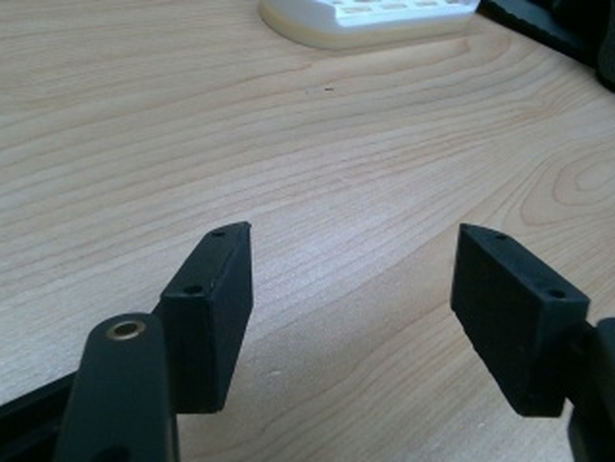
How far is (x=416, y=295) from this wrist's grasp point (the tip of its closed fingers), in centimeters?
4.6

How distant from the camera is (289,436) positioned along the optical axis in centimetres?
11.0

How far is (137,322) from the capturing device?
6.8 cm

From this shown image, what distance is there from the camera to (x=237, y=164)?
0.543ft

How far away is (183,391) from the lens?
0.07 meters

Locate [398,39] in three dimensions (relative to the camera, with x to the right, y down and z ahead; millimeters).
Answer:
(57, -120, 260)

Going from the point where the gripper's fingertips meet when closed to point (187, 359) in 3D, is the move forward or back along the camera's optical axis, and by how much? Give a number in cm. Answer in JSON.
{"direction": "back", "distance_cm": 4.0}

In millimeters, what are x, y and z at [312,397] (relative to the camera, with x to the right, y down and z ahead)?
(1, 47, 117)

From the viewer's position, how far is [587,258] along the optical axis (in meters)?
0.18

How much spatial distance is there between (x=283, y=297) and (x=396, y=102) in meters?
0.13

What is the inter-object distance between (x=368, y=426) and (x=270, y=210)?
0.08 m

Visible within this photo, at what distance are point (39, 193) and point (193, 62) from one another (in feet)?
0.32

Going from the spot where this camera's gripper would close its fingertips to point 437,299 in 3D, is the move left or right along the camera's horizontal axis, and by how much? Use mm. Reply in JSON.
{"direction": "right", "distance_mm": 34}

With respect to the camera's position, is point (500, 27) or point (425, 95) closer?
point (425, 95)

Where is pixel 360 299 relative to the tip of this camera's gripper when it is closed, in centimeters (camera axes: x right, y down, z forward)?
(0.6, 1.7, 2.8)

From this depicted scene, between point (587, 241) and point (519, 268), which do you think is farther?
point (587, 241)

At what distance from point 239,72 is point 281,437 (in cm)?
16.4

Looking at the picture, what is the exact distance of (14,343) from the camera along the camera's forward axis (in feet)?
0.36

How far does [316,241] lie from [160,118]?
0.274ft

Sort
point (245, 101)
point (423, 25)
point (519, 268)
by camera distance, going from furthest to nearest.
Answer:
point (423, 25), point (245, 101), point (519, 268)

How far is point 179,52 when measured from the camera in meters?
0.20

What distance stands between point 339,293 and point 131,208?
7.6 cm

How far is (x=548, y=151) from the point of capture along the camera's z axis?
8.80 inches

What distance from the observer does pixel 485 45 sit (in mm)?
288

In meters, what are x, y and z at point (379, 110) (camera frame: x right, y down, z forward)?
(0.037, -0.061, 0.210)

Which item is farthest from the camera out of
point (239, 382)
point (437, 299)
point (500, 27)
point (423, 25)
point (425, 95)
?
point (500, 27)
